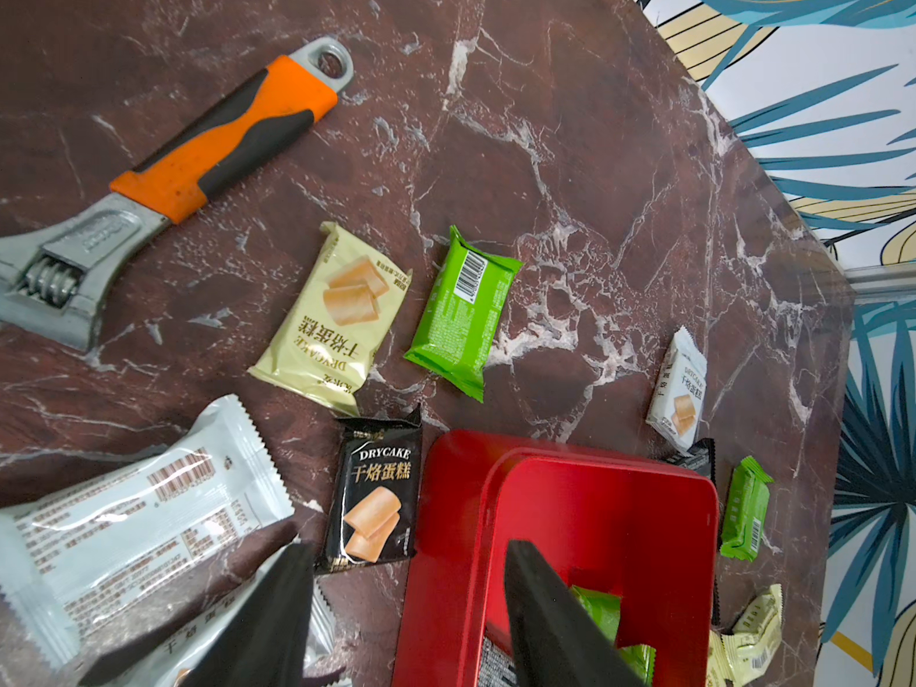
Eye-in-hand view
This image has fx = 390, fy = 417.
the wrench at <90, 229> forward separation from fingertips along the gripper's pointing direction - 8.4 cm
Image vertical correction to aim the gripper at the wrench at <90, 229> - up
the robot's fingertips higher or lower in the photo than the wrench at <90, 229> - lower
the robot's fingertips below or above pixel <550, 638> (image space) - above
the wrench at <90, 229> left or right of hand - left
